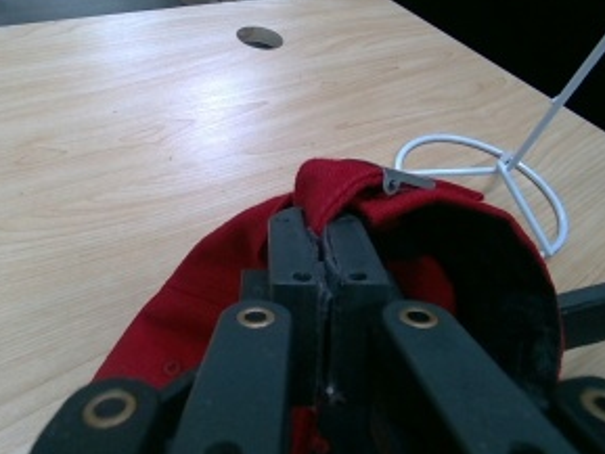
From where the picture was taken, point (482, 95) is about 48.3 cm away.
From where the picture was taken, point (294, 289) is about 7.8 cm away.
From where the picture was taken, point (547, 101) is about 50.9 cm away.
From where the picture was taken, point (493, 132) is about 43.8 cm away.
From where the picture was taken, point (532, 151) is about 43.0 cm away.
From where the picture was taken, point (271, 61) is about 43.8 cm away.
